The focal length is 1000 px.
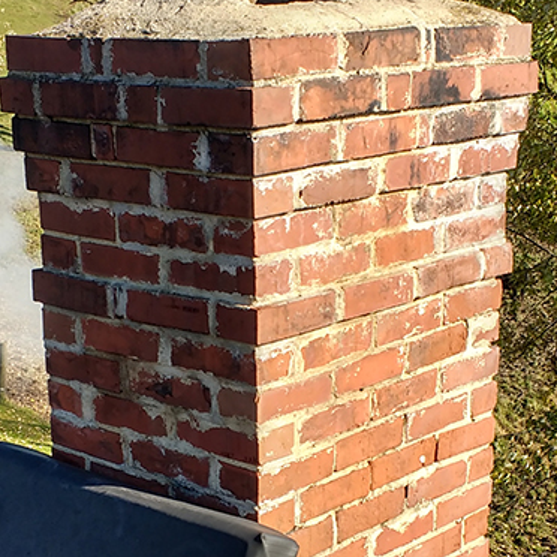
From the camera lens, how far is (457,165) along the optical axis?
8.14 ft

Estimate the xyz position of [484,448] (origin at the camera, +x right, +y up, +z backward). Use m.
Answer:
(0.57, -0.47, -2.72)

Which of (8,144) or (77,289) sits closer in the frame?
(77,289)

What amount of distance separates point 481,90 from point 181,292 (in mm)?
916

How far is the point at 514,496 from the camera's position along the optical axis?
10.7m

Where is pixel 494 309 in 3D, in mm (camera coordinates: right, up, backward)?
(587, -83, -2694)

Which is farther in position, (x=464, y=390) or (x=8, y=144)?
(x=8, y=144)

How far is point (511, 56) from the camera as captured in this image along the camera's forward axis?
2560 millimetres

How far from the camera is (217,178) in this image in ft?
6.77

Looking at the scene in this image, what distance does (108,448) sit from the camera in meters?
2.42

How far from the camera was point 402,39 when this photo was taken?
2258mm

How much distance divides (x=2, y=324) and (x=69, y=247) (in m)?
25.1

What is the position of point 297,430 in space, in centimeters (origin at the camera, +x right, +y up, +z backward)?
(4, -34, -219)

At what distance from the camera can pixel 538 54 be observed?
1128 centimetres

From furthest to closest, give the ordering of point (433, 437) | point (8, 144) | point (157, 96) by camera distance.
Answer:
point (8, 144) > point (433, 437) > point (157, 96)

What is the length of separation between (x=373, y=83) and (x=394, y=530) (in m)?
1.10

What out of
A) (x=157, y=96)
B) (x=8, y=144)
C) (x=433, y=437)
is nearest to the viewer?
(x=157, y=96)

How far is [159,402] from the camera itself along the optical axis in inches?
90.3

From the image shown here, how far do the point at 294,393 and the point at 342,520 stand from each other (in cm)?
38

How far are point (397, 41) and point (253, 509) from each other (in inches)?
42.6

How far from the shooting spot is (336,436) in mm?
2287

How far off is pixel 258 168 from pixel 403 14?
688 mm
